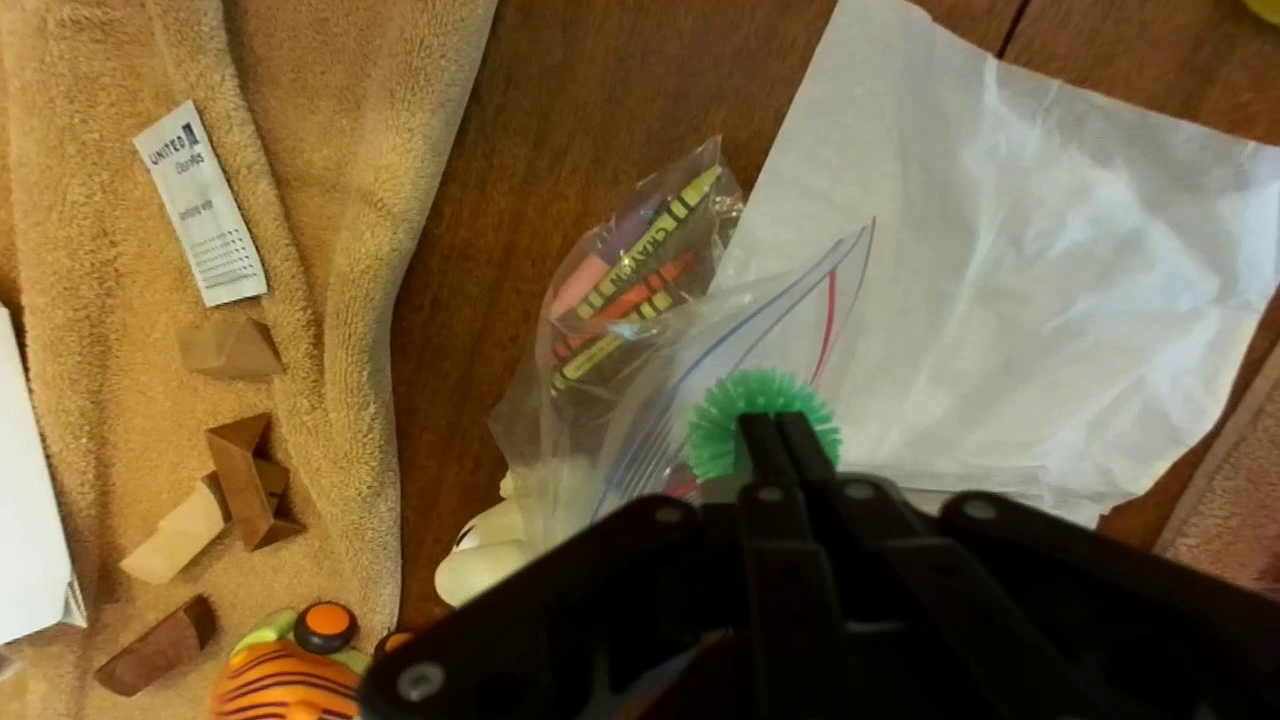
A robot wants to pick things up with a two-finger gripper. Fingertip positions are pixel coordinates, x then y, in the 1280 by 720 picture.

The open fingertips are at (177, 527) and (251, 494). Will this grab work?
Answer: No

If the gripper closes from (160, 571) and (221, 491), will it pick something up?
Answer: No

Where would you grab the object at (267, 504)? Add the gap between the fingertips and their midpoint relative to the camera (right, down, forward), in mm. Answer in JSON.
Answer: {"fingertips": [[188, 465], [238, 555]], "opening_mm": 52, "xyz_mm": [-215, 73, 365]}

